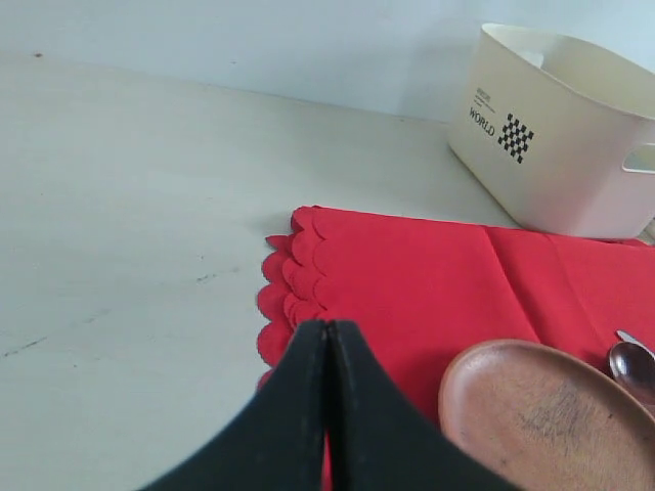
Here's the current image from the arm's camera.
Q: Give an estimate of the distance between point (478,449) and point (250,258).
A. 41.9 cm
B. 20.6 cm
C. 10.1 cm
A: B. 20.6 cm
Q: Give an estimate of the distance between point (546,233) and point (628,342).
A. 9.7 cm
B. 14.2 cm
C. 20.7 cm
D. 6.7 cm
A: B. 14.2 cm
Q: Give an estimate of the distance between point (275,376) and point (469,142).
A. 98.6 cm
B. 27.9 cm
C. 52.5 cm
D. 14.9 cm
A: C. 52.5 cm
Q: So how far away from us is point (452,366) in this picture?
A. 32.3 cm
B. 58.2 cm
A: A. 32.3 cm
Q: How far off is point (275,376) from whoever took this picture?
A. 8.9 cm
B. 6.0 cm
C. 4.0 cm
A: A. 8.9 cm
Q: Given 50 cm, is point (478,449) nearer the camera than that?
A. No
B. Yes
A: B. Yes
